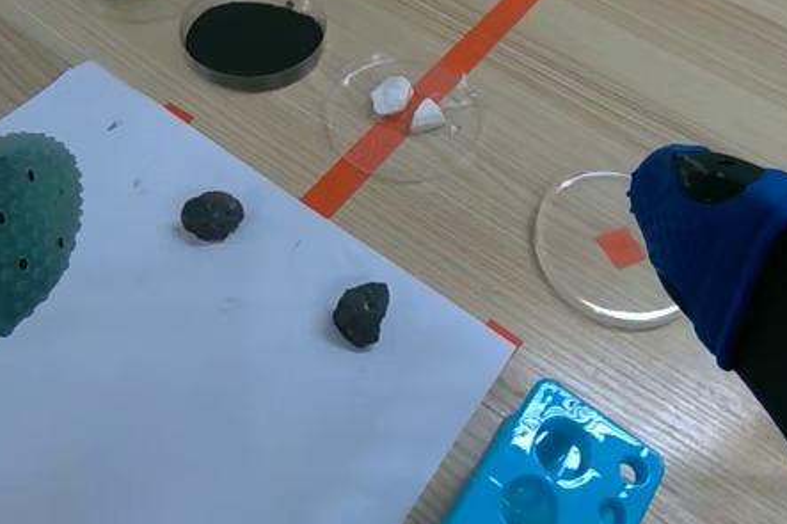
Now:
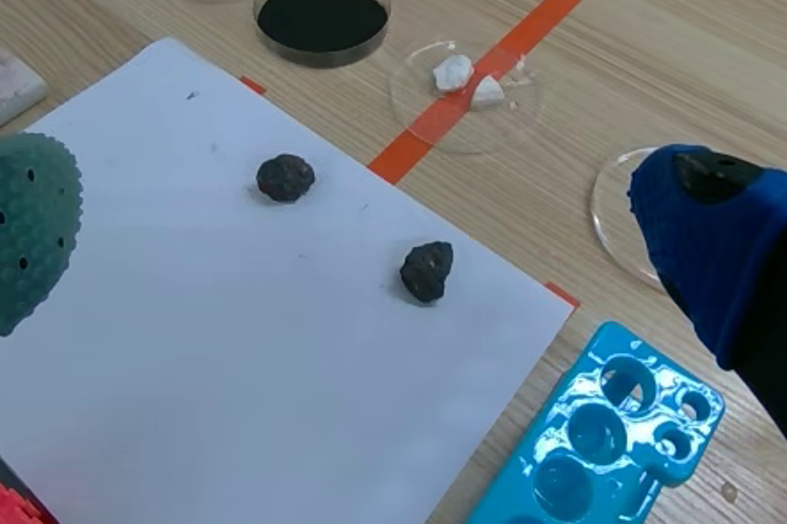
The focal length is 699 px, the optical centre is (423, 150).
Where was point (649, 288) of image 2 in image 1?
[594, 323]
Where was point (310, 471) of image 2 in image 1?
out of view
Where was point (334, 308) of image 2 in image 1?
[264, 356]
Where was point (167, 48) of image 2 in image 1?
[88, 74]
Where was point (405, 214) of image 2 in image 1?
[340, 250]
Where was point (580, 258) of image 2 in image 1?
[522, 292]
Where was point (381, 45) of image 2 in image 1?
[316, 66]
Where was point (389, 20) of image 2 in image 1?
[325, 38]
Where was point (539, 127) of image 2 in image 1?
[481, 151]
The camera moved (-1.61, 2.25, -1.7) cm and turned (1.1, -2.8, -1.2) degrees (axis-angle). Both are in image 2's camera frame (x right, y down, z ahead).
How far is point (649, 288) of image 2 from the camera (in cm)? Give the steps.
In image 1: (594, 323)
Lens distortion: small
Corrected for the turn = (594, 323) rotated by (-1.1, 2.8, 1.2) degrees = (628, 344)
Parallax in y = 344 - 288 = 56 px
Pixels from centre = 344 - 150 = 194 px
Depth = (focal length * move down - pixels from centre * move ahead) / parallax = (699 * 2.25 - 194 * (-1.7)) / 56 = (1572.75 - (-329.8)) / 56 = 1902.55 / 56 = 34.0 cm
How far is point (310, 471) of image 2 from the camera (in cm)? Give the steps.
In image 1: out of view, so can't triangulate
Estimated depth ~ 28.9 cm
